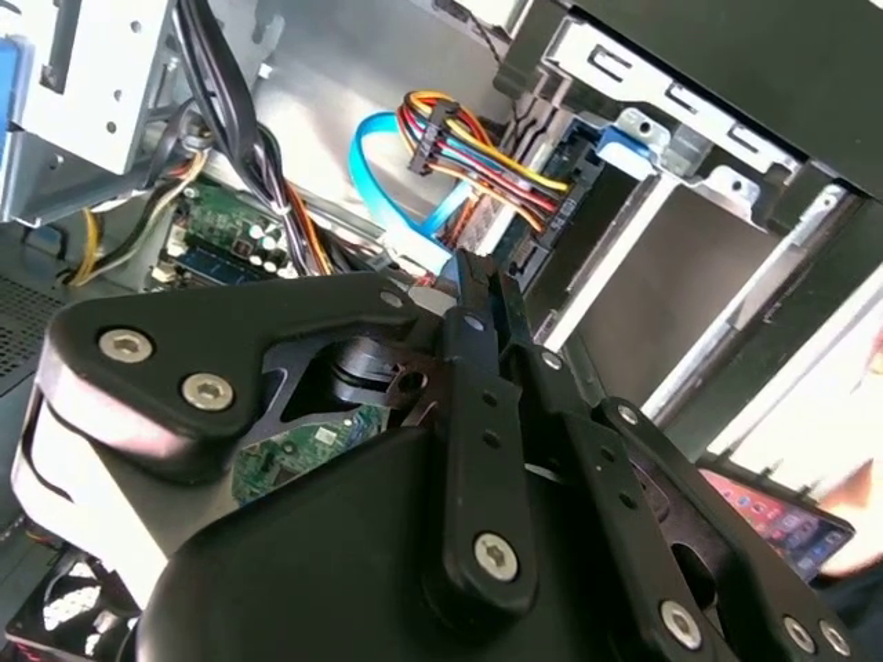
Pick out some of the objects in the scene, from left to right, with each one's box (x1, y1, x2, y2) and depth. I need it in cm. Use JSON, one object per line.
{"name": "black cable bundle", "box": [172, 0, 310, 274], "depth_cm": 19.8}
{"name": "green circuit board", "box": [186, 185, 270, 257], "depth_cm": 32.6}
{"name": "green circuit board", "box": [233, 405, 388, 505], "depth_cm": 41.0}
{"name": "multicolored power cable", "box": [396, 91, 568, 232], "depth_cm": 17.7}
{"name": "smartphone", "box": [700, 469, 854, 582], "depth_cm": 43.6}

